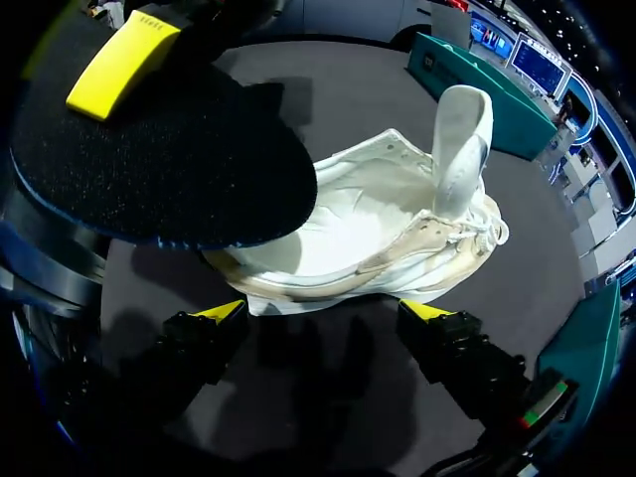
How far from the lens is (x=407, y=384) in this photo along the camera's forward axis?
147mm

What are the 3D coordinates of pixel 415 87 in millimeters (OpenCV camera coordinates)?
(233, -352, 402)

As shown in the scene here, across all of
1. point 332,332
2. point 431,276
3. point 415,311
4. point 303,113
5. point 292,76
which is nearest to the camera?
point 415,311

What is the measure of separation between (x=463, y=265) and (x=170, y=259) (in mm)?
294

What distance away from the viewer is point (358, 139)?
0.281 m

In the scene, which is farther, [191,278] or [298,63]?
[298,63]

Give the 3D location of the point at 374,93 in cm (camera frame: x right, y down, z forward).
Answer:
(10.5, -27.4, 35.6)

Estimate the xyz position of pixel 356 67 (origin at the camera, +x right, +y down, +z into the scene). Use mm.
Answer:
(89, -425, 430)

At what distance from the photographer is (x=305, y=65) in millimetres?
417

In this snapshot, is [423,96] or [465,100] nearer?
[465,100]

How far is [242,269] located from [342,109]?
318mm

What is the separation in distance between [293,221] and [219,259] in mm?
49

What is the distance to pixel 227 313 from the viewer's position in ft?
0.289

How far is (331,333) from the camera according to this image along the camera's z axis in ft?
0.560

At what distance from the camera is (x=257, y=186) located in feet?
0.218

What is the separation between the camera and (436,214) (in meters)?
0.094

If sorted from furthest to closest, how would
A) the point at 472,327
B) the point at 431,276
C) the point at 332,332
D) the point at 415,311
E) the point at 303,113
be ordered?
1. the point at 303,113
2. the point at 332,332
3. the point at 431,276
4. the point at 415,311
5. the point at 472,327

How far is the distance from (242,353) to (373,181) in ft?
0.604

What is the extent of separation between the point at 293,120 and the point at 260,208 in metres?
0.279

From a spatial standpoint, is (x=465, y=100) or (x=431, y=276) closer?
(x=465, y=100)

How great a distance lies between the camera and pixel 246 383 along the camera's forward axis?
14.3cm

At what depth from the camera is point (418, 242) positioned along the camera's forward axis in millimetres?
101

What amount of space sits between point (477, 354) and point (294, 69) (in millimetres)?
570
